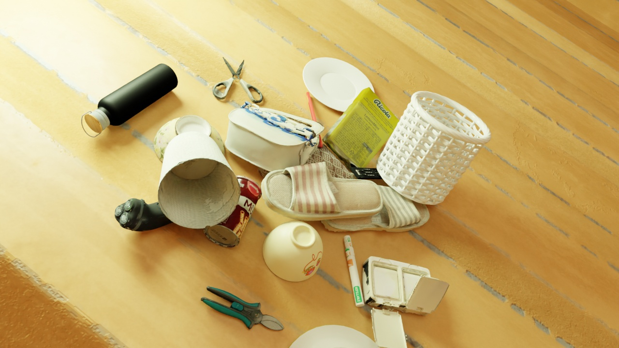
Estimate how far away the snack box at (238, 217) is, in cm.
83.6
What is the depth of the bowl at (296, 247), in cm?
83.6
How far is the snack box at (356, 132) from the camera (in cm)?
104.9
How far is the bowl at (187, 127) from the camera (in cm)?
90.9
